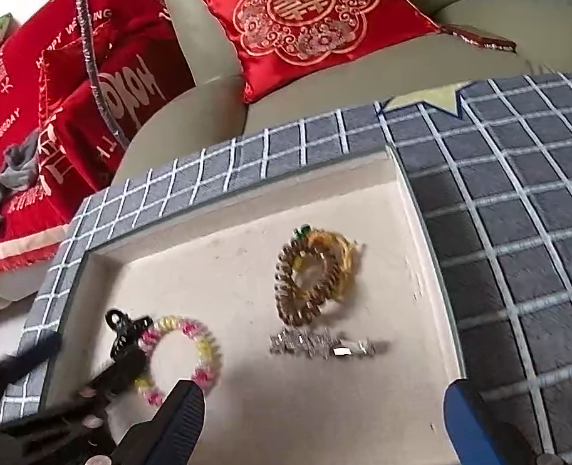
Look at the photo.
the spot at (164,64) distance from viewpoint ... 1165 millimetres
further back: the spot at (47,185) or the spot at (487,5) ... the spot at (47,185)
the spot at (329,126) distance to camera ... 369 millimetres
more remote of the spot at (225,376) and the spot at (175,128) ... the spot at (175,128)
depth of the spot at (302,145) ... 364 millimetres
